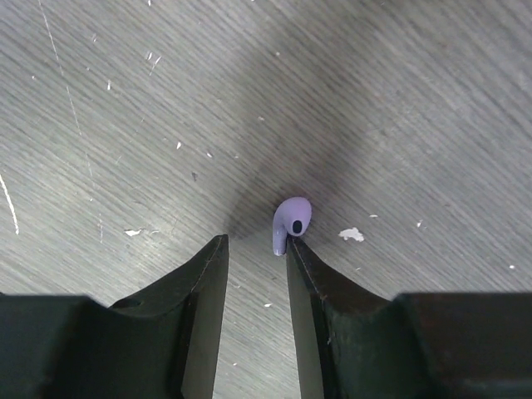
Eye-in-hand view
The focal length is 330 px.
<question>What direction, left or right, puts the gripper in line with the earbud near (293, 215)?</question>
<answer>Right</answer>
